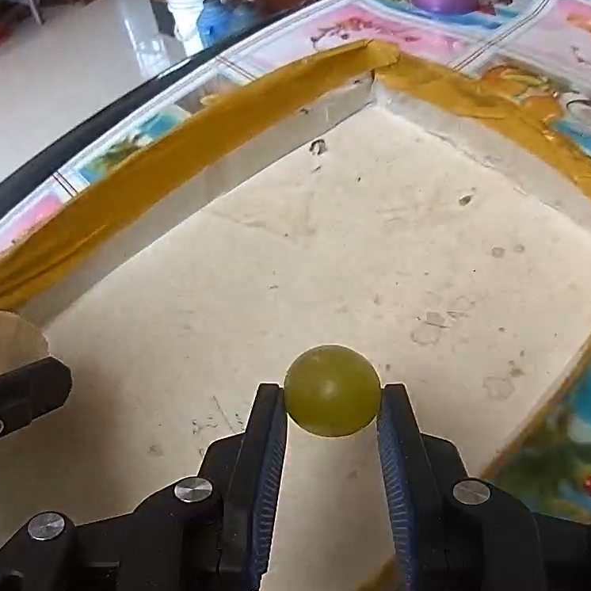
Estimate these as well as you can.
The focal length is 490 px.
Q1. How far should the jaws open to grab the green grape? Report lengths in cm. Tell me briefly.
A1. A gripper closing on the green grape needs an opening of about 2.3 centimeters.

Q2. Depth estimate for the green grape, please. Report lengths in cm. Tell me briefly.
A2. Relative to the camera, the green grape sits at a depth of 11.2 centimeters.

